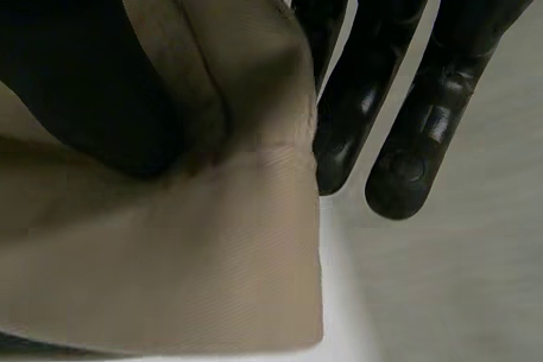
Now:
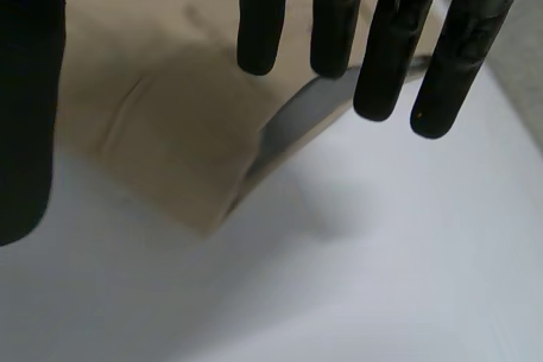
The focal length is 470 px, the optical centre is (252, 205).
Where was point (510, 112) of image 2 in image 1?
[332, 244]
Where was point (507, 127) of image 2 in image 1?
[323, 267]
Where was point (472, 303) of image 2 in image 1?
out of view
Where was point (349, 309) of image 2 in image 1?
out of view
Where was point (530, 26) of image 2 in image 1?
[360, 175]
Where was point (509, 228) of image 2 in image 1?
out of view
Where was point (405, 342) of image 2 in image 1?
out of view
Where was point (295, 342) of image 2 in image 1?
out of view
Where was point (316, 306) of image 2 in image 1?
out of view
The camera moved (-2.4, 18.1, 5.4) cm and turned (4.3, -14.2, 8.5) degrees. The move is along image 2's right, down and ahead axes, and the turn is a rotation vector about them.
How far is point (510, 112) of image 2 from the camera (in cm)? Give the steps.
In image 1: (332, 244)
Lens distortion: small
Corrected for the turn = (332, 244) rotated by (-4.3, 14.2, -8.5) degrees = (469, 262)
Shift in y = 262 - 112 = 150 px
Pixels from centre = 262 - 205 = 57 px
Depth = (focal length * move down - pixels from centre * move ahead) / shift = (470 * 18.1 - 57 * 5.4) / 150 = (8507 - 307.8) / 150 = 8199.2 / 150 = 54.7 cm
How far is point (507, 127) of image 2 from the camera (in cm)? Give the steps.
In image 1: (323, 267)
Lens distortion: small
Corrected for the turn = (323, 267) rotated by (-4.3, 14.2, -8.5) degrees = (463, 288)
Shift in y = 288 - 127 = 161 px
Pixels from centre = 288 - 205 = 83 px
Depth = (focal length * move down - pixels from centre * move ahead) / shift = (470 * 18.1 - 83 * 5.4) / 161 = (8507 - 448.2) / 161 = 8058.8 / 161 = 50.1 cm
